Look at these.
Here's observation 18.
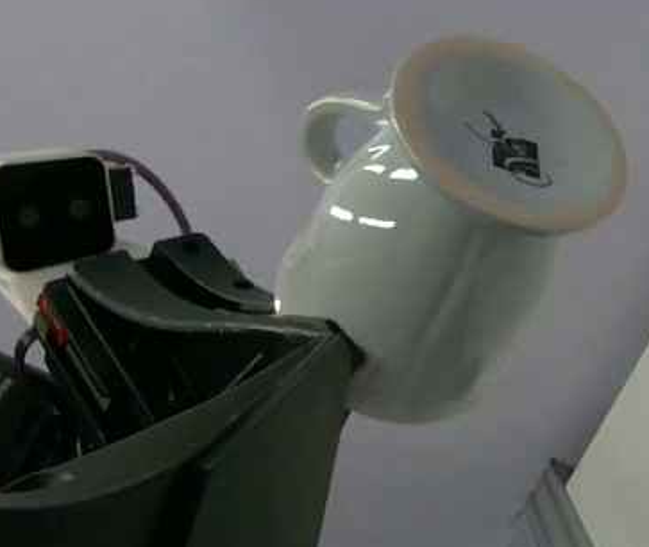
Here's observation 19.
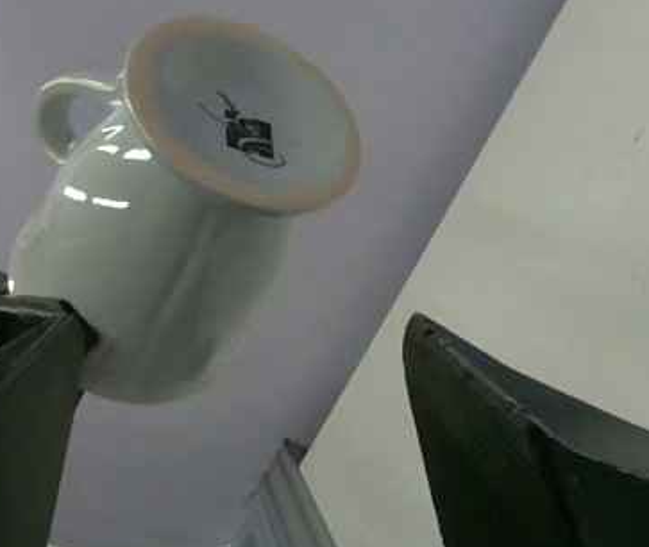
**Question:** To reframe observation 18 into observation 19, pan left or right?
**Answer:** right

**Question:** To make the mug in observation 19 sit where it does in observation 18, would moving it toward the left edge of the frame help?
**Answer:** no

